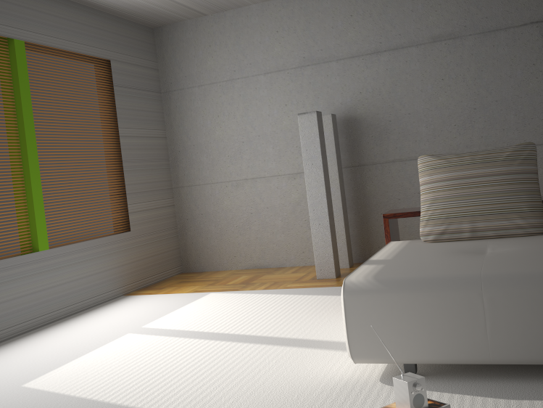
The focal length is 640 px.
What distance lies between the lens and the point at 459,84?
686 centimetres

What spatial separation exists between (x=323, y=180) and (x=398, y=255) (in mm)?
2504

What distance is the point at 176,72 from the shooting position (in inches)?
314

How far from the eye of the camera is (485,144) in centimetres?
683

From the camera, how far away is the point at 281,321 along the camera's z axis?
4.86 m

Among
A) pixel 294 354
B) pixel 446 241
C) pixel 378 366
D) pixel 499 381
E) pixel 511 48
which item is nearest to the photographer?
pixel 499 381

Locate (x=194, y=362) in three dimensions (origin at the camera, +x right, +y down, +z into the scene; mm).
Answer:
(-480, 985, 4001)

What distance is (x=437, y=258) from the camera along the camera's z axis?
12.3 ft

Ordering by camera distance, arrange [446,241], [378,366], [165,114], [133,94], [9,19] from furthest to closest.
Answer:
1. [165,114]
2. [133,94]
3. [9,19]
4. [446,241]
5. [378,366]

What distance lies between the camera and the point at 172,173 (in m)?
8.10

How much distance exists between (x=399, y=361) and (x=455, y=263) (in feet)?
2.05

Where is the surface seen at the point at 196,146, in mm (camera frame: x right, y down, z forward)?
(-944, -722, 7959)

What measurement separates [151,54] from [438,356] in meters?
5.88

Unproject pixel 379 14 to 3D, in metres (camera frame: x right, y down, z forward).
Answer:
(1.19, -2.08, 7.07)

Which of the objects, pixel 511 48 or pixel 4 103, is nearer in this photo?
pixel 4 103

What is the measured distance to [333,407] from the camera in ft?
9.92

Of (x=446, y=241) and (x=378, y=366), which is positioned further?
(x=446, y=241)

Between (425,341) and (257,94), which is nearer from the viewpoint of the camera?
(425,341)

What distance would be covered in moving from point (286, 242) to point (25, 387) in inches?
166

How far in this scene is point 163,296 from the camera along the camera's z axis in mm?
6547

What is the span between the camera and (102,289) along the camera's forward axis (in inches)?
257

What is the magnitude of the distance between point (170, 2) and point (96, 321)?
11.7 feet

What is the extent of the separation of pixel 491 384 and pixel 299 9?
17.4 feet
